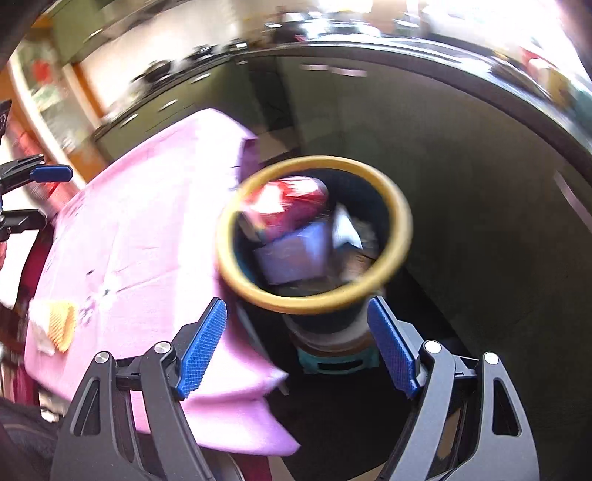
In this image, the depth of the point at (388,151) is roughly twenty-one inches.
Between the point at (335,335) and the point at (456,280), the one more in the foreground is the point at (335,335).
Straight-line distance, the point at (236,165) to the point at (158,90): sixty-one inches.
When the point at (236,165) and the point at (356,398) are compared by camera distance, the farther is the point at (356,398).
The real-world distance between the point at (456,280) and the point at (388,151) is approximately sixteen inches.
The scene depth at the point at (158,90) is forty-seven inches.
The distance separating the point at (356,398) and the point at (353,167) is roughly twenty-eight inches.
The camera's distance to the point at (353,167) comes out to twelve inches.
